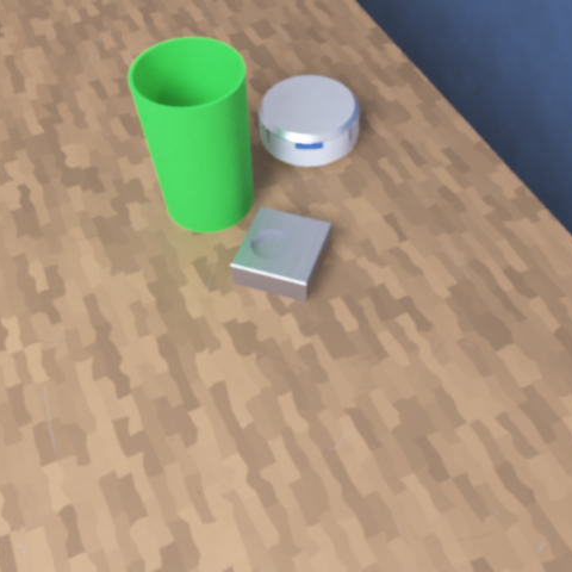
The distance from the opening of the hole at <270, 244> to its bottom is 0.5 centimeters.
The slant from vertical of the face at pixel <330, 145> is 1 degree.
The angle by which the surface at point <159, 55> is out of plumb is 2 degrees.
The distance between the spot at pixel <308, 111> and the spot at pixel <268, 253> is 14.1 centimeters.
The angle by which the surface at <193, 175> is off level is 88 degrees.
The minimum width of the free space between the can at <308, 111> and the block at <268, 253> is 6.8 centimeters.
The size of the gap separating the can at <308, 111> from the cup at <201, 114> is 3.2 centimeters.
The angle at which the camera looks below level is 53 degrees.
